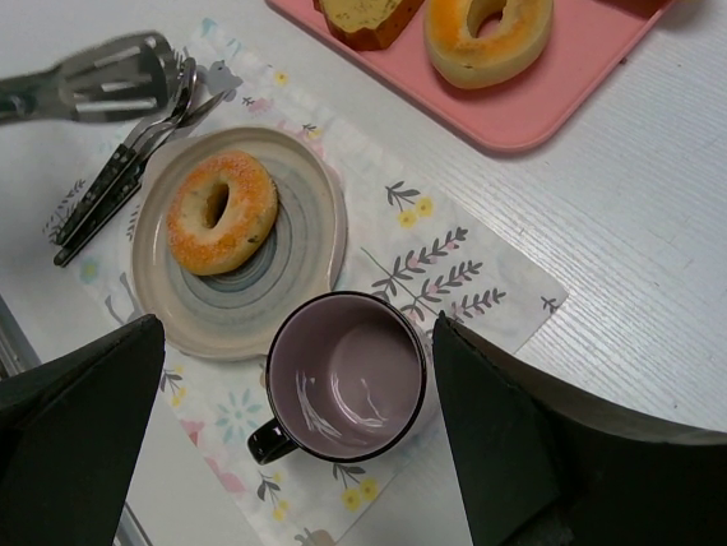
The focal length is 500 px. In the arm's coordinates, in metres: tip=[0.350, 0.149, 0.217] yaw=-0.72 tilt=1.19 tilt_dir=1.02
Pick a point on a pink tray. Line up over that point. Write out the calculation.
Pink tray: pixel (603, 17)
Spot straight below the gripper: (419, 372)
Offset right in the picture ~ 0.134 m
Offset up in the picture ~ 0.228 m
Picture right, in the arm's axes = (cos(yaw), sin(yaw)) = (cos(-0.72), sin(-0.72)) = (0.752, -0.659)
Picture up, in the arm's axes = (-sin(yaw), cos(yaw)) = (0.659, 0.752)
Move = offset right * picture right + offset up * picture up = 0.134 * (0.752, -0.659) + 0.228 * (0.659, 0.752) = (0.251, 0.083) m
Target = tip + move = (0.350, 0.149) + (0.251, 0.083) = (0.601, 0.232) m
Distance to move = sqrt(0.251**2 + 0.083**2) = 0.264 m
Already lined up (within 0.02 m)? 0.264 >= 0.02, so no
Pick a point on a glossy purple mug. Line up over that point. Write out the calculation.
Glossy purple mug: pixel (348, 370)
Spot straight below the gripper: (419, 372)
Offset right in the picture ~ -0.048 m
Offset up in the picture ~ 0.002 m
Picture right, in the arm's axes = (cos(yaw), sin(yaw)) = (cos(-0.72), sin(-0.72)) = (0.752, -0.659)
Picture up, in the arm's axes = (-sin(yaw), cos(yaw)) = (0.659, 0.752)
Move = offset right * picture right + offset up * picture up = -0.048 * (0.752, -0.659) + 0.002 * (0.659, 0.752) = (-0.035, 0.033) m
Target = tip + move = (0.350, 0.149) + (-0.035, 0.033) = (0.315, 0.182) m
Distance to move = sqrt((-0.035)**2 + 0.033**2) = 0.048 m
Already lined up (within 0.02 m)? 0.048 >= 0.02, so no
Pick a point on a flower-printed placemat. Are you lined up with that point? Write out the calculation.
Flower-printed placemat: pixel (418, 253)
Spot straight below the gripper: (419, 372)
Offset right in the picture ~ 0.002 m
Offset up in the picture ~ 0.081 m
Picture right, in the arm's axes = (cos(yaw), sin(yaw)) = (cos(-0.72), sin(-0.72)) = (0.752, -0.659)
Picture up, in the arm's axes = (-sin(yaw), cos(yaw)) = (0.659, 0.752)
Move = offset right * picture right + offset up * picture up = 0.002 * (0.752, -0.659) + 0.081 * (0.659, 0.752) = (0.055, 0.060) m
Target = tip + move = (0.350, 0.149) + (0.055, 0.060) = (0.405, 0.209) m
Distance to move = sqrt(0.055**2 + 0.060**2) = 0.081 m
Lined up (within 0.02 m)? 0.081 >= 0.02, so no
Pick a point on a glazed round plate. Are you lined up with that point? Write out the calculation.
Glazed round plate: pixel (226, 317)
Spot straight below the gripper: (419, 372)
Offset right in the picture ~ -0.147 m
Offset up in the picture ~ 0.044 m
Picture right, in the arm's axes = (cos(yaw), sin(yaw)) = (cos(-0.72), sin(-0.72)) = (0.752, -0.659)
Picture up, in the arm's axes = (-sin(yaw), cos(yaw)) = (0.659, 0.752)
Move = offset right * picture right + offset up * picture up = -0.147 * (0.752, -0.659) + 0.044 * (0.659, 0.752) = (-0.082, 0.130) m
Target = tip + move = (0.350, 0.149) + (-0.082, 0.130) = (0.268, 0.279) m
Distance to move = sqrt((-0.082)**2 + 0.130**2) = 0.154 m
Lined up (within 0.02 m)? 0.154 >= 0.02, so no
